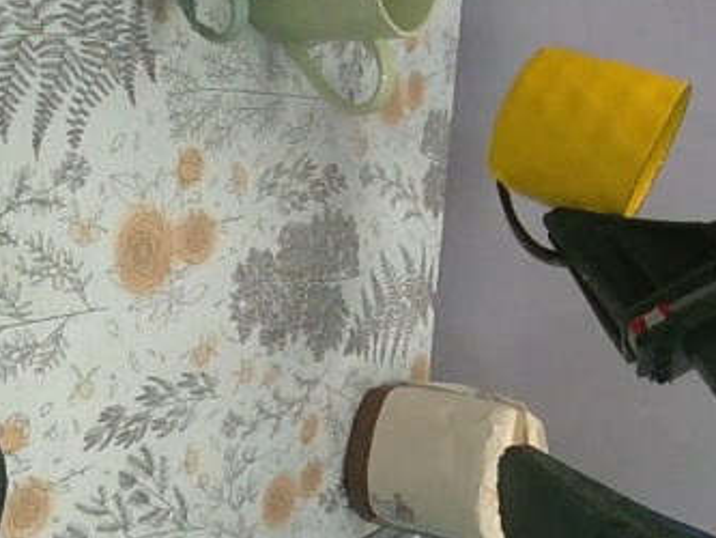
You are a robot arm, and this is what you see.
Q: Turn this picture through a full turn: is the yellow mug then on the left or right of it?
A: right
Q: Which side of the image centre is crowded by the yellow mug, left or right?
A: right
